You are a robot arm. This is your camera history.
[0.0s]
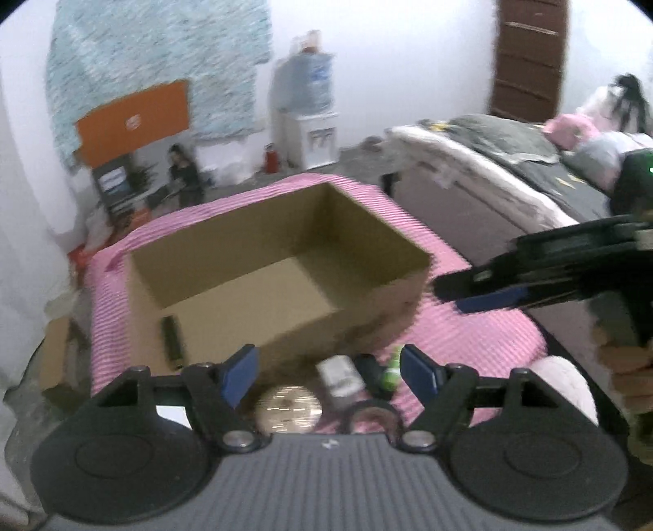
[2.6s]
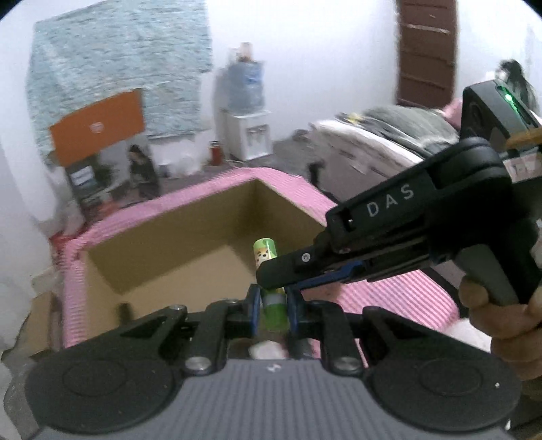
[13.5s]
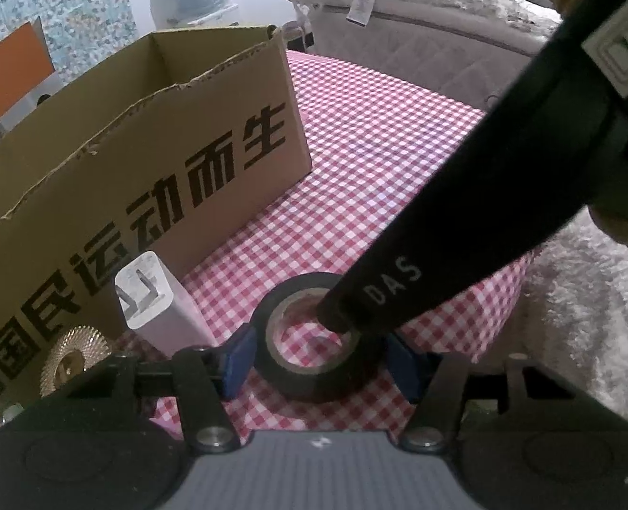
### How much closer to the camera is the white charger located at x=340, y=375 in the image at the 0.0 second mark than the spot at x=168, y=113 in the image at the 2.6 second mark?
1.325 metres

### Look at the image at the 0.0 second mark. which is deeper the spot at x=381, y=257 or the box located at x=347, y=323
the spot at x=381, y=257

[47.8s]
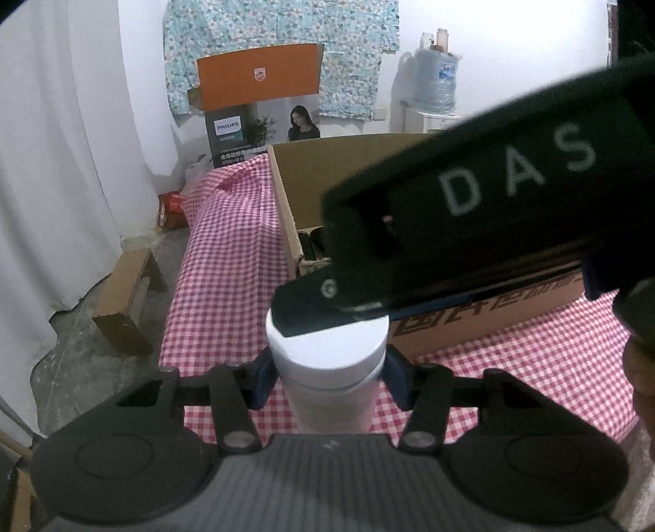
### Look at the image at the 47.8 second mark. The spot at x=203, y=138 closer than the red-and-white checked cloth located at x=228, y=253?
no

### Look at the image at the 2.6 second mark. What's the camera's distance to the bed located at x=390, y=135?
0.717 metres

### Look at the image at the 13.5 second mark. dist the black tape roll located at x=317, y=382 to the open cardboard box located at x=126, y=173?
0.136 metres

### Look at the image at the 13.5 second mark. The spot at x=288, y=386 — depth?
0.152 metres

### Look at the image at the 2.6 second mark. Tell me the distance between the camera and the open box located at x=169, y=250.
0.407 metres

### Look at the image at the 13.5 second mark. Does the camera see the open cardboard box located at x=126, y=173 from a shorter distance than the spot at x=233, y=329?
yes

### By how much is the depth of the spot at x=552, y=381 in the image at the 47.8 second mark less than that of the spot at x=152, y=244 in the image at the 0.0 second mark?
0.166 metres

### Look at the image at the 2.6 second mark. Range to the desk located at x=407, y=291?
0.355 metres

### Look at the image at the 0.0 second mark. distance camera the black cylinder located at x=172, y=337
0.371 metres

